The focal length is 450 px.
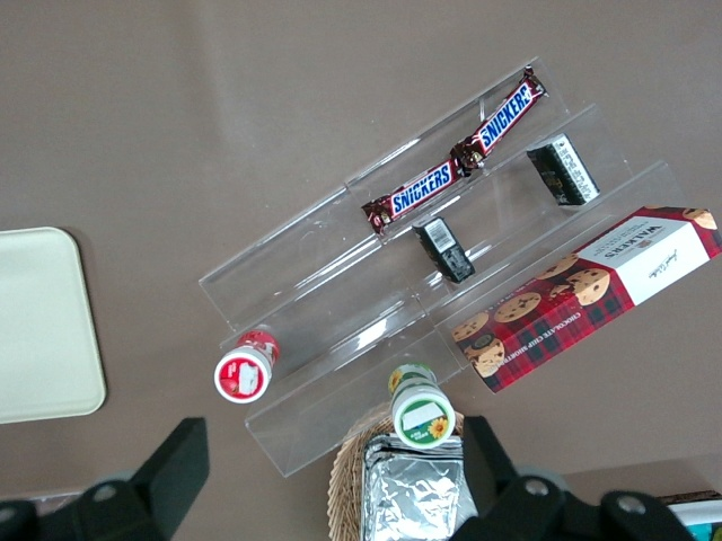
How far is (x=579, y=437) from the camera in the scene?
0.608 meters

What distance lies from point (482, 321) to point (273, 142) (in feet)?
1.089

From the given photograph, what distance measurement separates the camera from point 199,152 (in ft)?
1.833

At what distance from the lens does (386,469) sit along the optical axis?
54.0 centimetres

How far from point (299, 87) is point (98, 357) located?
1.419 ft

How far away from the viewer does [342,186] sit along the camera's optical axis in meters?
0.564

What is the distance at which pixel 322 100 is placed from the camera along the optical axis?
55.4 centimetres

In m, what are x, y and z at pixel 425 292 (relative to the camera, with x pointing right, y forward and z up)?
(0.075, 0.584, -0.033)

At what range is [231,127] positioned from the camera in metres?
0.557

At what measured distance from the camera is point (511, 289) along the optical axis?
1.776ft

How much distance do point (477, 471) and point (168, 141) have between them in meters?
0.558

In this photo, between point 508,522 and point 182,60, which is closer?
point 508,522

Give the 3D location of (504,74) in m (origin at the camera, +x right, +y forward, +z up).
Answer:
(0.168, 0.553, 0.237)

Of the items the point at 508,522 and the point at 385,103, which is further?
the point at 385,103

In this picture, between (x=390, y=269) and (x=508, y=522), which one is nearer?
(x=508, y=522)

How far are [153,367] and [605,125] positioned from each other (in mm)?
652

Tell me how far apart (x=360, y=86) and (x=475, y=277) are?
10.84 inches

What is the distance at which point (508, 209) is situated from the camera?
1.887 feet

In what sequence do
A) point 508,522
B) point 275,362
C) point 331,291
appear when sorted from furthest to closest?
1. point 331,291
2. point 275,362
3. point 508,522

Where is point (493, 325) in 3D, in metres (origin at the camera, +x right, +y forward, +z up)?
(0.122, 0.435, -0.057)

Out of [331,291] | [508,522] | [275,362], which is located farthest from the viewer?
[331,291]

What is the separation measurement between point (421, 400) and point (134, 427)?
17.42 inches

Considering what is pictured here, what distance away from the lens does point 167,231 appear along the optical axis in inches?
22.40
